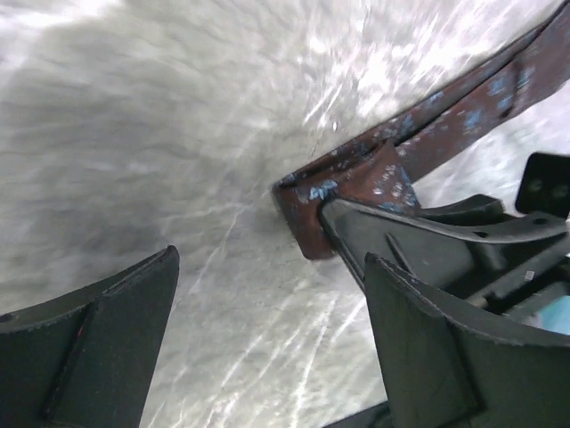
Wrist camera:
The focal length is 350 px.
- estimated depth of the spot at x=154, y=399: 19.0 cm.
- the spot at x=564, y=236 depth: 16.6 cm.
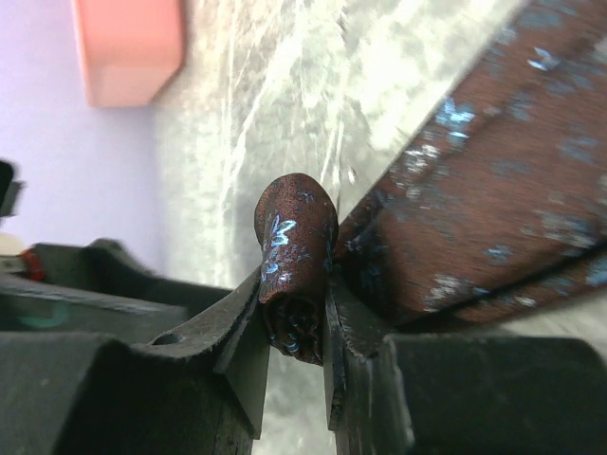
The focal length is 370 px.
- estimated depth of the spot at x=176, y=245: 50.4 cm.
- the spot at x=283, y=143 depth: 18.9 cm.
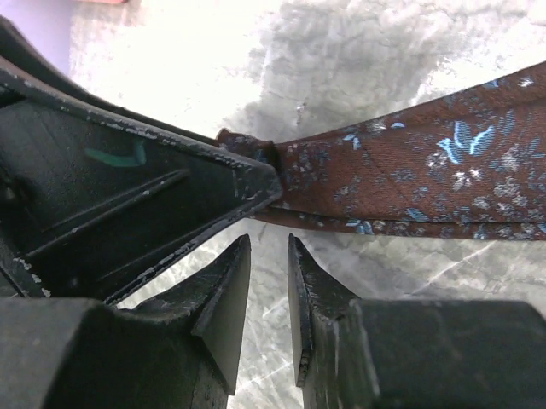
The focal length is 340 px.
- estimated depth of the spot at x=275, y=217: 17.1 cm.
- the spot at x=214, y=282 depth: 9.2 cm.
